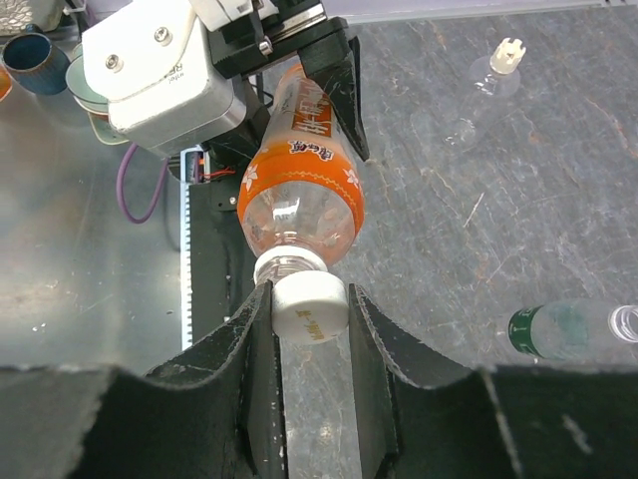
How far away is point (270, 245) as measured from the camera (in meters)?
0.168

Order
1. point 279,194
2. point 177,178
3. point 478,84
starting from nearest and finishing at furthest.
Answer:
point 279,194 → point 478,84 → point 177,178

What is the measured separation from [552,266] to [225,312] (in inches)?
19.05

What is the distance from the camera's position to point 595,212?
600mm

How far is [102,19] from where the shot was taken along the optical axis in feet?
2.296

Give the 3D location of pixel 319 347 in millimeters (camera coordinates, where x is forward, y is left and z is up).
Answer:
(540, -3, -148)

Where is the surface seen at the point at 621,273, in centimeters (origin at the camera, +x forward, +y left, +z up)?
(57.2, -45.1, -4.9)

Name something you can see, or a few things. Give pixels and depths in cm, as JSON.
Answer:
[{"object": "orange bottle", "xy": [299, 191], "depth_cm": 17.0}, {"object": "white cap", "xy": [310, 308], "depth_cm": 13.4}]

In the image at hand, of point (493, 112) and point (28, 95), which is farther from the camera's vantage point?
point (28, 95)

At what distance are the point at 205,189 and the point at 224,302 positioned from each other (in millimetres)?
179

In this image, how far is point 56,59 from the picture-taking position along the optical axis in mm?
607

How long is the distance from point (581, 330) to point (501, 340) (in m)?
0.176

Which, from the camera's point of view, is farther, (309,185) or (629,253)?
(629,253)

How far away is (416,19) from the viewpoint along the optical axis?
709 mm

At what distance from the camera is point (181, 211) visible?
0.593 meters

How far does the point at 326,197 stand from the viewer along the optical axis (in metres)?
0.173

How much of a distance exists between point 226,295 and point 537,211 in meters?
0.490

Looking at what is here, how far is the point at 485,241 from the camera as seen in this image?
0.585 metres
